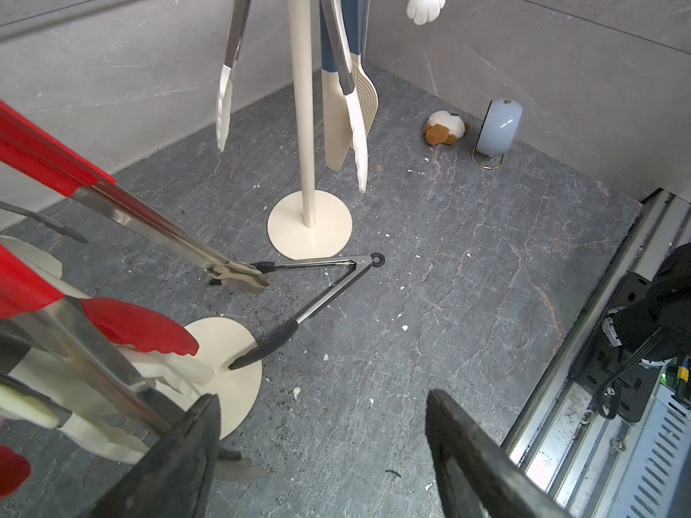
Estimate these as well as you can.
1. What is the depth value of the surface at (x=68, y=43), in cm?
39.3 cm
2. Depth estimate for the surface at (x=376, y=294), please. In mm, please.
424 mm
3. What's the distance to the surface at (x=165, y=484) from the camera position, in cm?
6.4 cm
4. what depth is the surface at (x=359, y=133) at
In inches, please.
10.6 in
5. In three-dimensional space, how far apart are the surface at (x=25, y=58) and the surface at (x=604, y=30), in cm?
89.3 cm
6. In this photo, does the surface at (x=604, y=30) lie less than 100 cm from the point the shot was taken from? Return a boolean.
true
